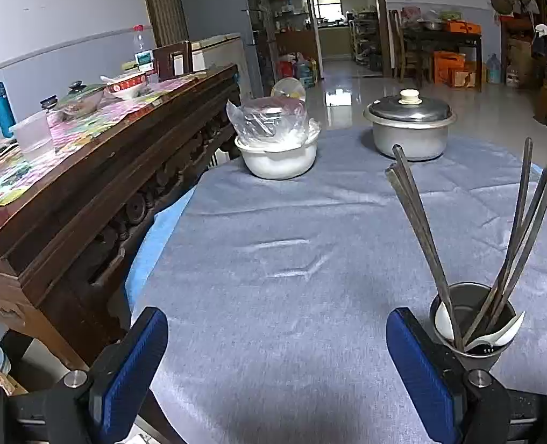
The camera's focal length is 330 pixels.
Operator: Work out how far the spot at pixel column 141, row 124 is from the camera's viewpoint.
Robot: About 564 millimeters.
Operator: The spot at pixel column 327, row 3 is it farther from camera than the spot at pixel column 113, row 170?
Robot: Yes.
Operator: How far back from the lens is the spot at pixel column 508, row 206?
Robot: About 494 millimeters.
